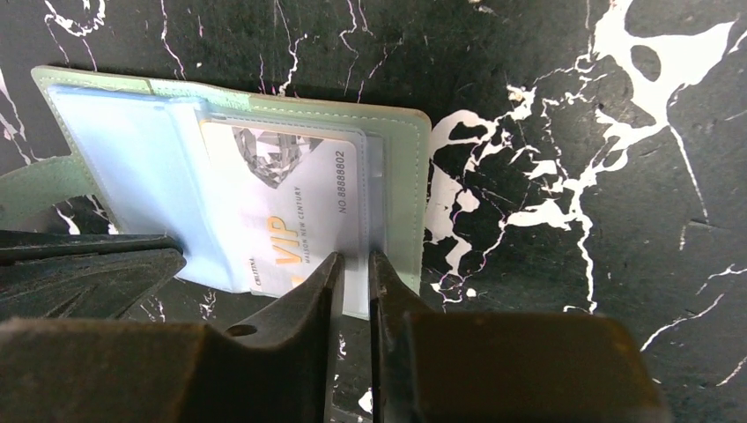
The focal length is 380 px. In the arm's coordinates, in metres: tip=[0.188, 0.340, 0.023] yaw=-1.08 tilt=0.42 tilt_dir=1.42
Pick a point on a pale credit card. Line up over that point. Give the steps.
Pale credit card: at (289, 172)
Spot straight below the gripper: (354, 259)
Error right in the image ≈ -0.023 m
Error up in the image ≈ 0.035 m
Image right, in the arm's axes = (cos(yaw), sin(yaw)) = (cos(-1.08), sin(-1.08)) = (0.471, -0.882)
Image up, in the arm's axes = (-sin(yaw), cos(yaw)) = (0.882, 0.471)
Move = error right × image right + error up × image up = -0.023 × (0.471, -0.882) + 0.035 × (0.882, 0.471) = (0.020, 0.037) m
Goal = tip + move = (0.188, 0.340) + (0.020, 0.037) = (0.208, 0.377) m
Length of the move = √(0.020² + 0.037²) = 0.042 m
Lined up already (within 0.02 m)? 0.042 ≥ 0.02, so no
